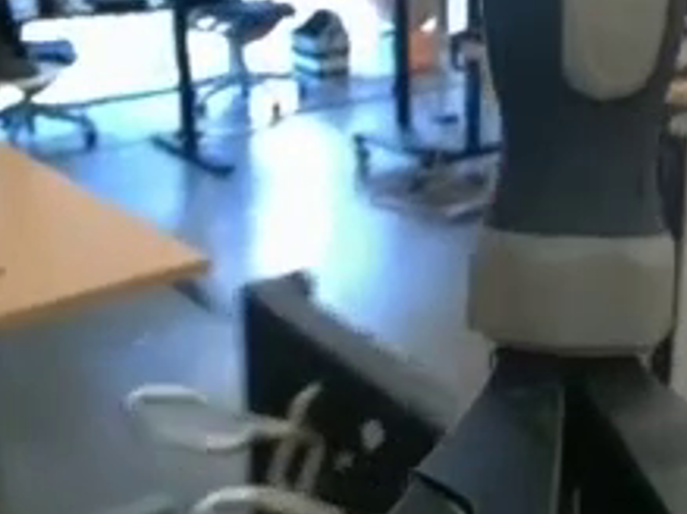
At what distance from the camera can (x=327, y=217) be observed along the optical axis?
12.322ft

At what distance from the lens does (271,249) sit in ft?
11.475

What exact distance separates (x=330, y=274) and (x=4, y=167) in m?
1.235

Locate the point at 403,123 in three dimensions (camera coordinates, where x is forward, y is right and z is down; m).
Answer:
(4.281, 0.259, -0.559)

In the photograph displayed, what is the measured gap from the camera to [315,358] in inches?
9.36

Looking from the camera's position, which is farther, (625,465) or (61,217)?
(61,217)

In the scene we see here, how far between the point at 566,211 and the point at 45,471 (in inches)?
95.29

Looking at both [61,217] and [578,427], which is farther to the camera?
[61,217]

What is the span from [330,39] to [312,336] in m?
4.784

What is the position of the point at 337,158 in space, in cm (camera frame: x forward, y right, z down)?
(439.1, -1.4, -42.2)

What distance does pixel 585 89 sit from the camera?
9.6 centimetres

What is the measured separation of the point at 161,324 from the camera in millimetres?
3038

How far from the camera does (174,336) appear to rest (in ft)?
9.748

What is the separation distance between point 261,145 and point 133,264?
284.6 cm

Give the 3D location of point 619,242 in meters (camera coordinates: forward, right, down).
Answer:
(0.097, 0.027, -0.001)

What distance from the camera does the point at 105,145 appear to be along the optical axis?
4.504 metres

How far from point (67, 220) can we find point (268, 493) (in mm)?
1804

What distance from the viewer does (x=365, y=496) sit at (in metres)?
0.222

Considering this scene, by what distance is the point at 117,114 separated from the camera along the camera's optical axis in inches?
174.56

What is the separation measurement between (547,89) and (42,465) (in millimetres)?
2450
